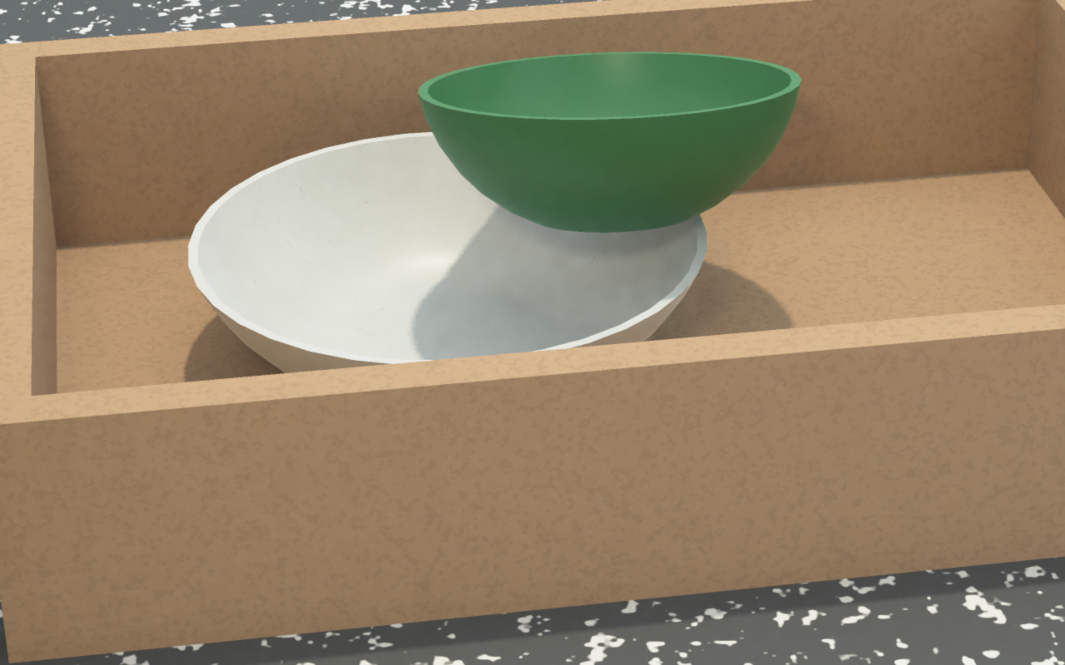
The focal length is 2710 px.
**How far is the bowl at column 420, row 265 from where the picture was taken? Round it. Spell it out.**
thirty-six inches

**Tell me the distance between the spot at pixel column 137, row 513 and the bowl at column 420, row 265. Round it. Spell it out.**
nine inches

**Where along the depth axis is the spot at pixel column 908, row 87, counting from the camera? Round it. Spell it out.**
thirty-eight inches

